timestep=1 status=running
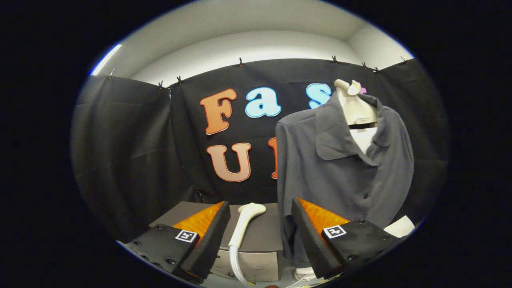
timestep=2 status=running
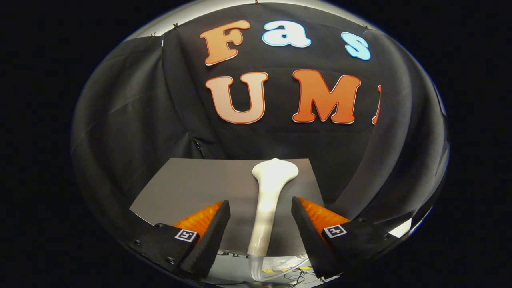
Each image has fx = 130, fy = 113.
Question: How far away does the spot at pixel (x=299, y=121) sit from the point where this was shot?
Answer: 0.731 metres

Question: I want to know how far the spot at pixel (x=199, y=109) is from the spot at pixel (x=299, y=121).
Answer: 0.704 metres

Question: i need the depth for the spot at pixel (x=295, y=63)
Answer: 0.538 metres

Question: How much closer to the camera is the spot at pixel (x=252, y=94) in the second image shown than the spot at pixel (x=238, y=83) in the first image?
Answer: 0.258 metres

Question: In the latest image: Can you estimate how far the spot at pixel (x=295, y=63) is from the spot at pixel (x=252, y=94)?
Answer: 0.331 metres

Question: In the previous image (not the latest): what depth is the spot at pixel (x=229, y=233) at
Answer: 0.401 metres

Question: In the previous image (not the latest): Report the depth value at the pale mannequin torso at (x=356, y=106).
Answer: 0.276 metres

